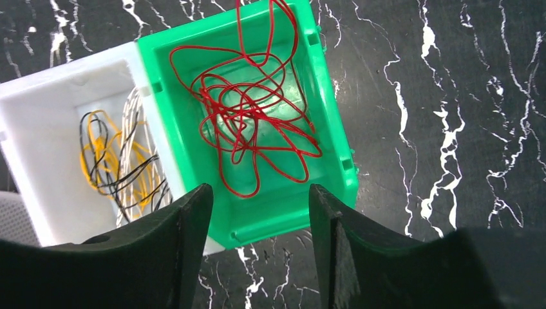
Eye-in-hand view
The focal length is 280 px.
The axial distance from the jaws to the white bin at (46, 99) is 3.6in.
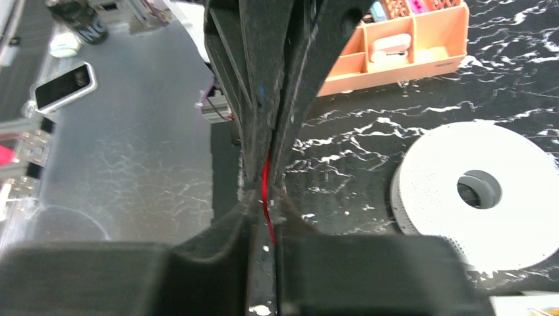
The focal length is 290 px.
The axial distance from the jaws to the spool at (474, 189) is 6.2in.
